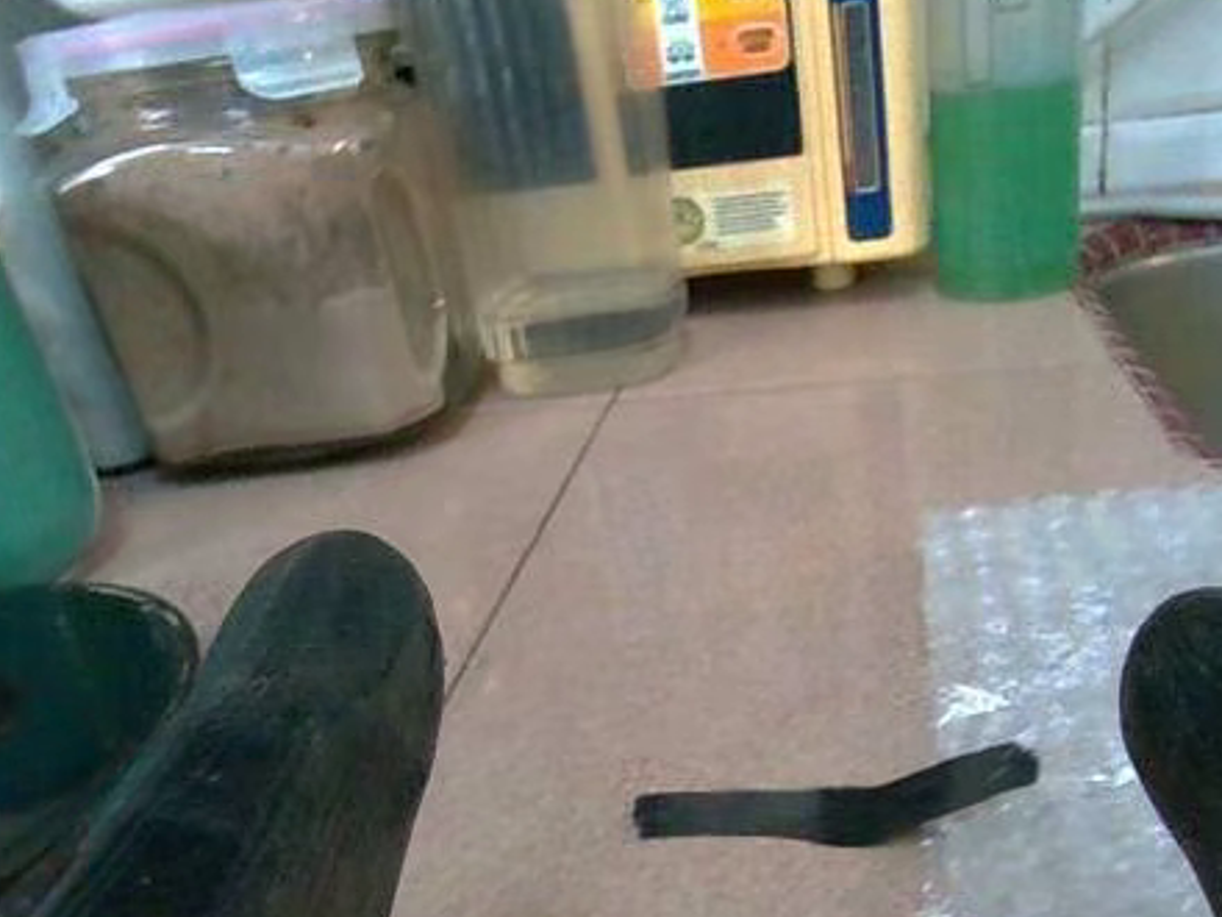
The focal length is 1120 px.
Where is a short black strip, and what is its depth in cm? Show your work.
Position in the image: (837, 810)
Edge pixels: (640, 836), (1033, 781)
Size in the image = sqrt((1033 - 640)**2 + (836 - 781)**2) = 397 px
Physical size ~ 7.5 cm
Distance from the camera = focal length * physical size / size in the image = 1120 * 7.5 / 397 = 21.2 cm
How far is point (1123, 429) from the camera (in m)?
0.35
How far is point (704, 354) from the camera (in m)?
0.47
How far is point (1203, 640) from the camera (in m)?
0.10
